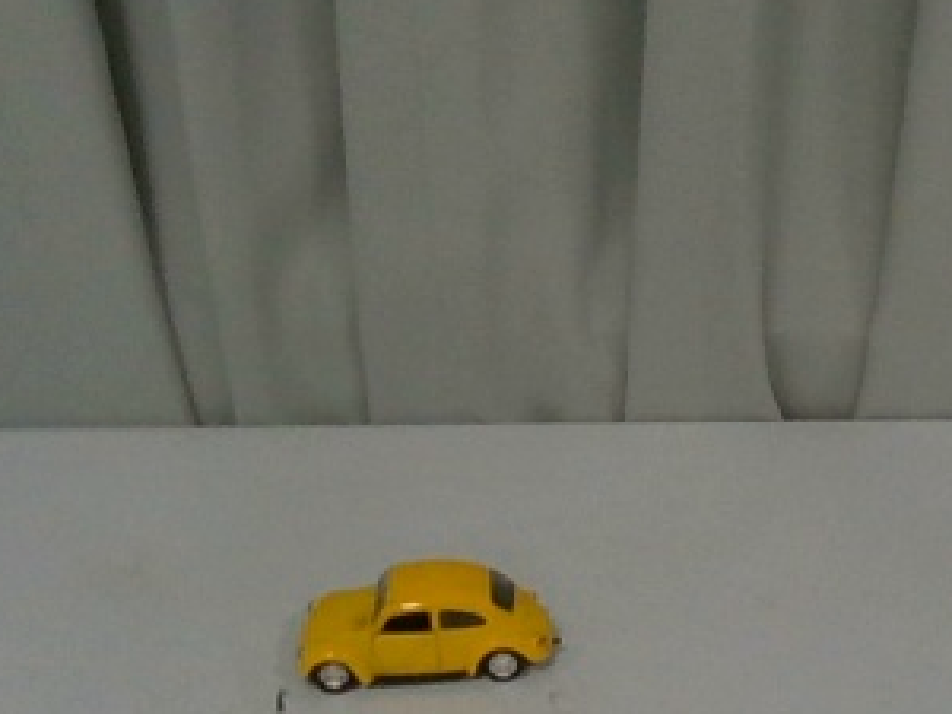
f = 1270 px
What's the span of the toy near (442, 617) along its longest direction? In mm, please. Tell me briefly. My estimate is 95 millimetres.
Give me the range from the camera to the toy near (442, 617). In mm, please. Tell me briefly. Around 480 millimetres.
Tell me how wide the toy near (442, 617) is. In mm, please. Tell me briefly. About 45 millimetres, judging by the image.
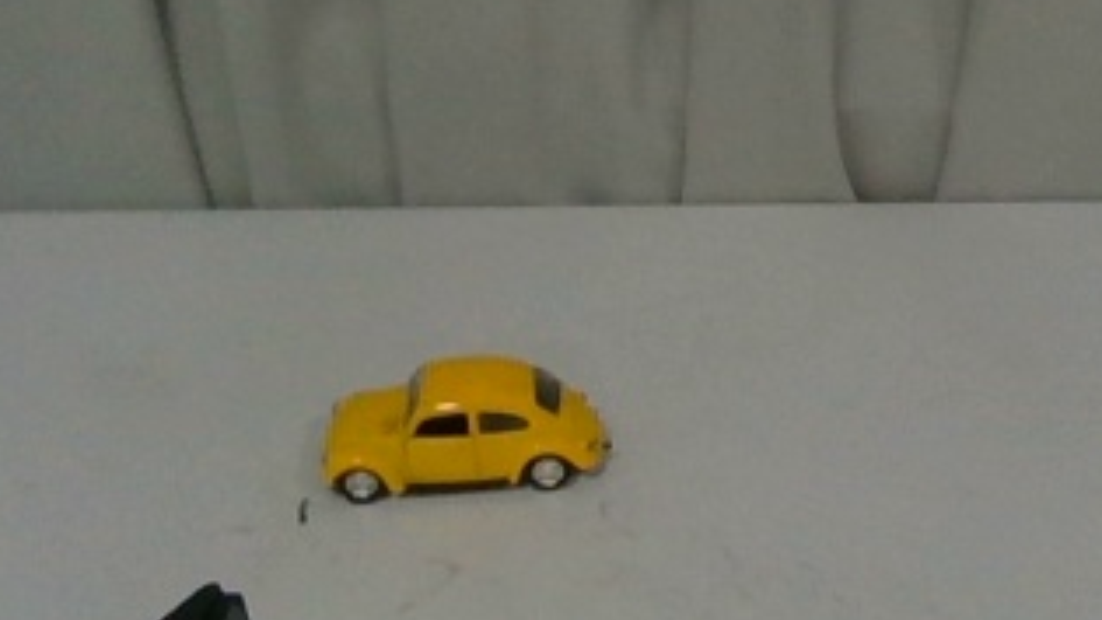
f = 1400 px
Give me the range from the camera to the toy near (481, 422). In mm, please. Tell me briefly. Around 483 millimetres.
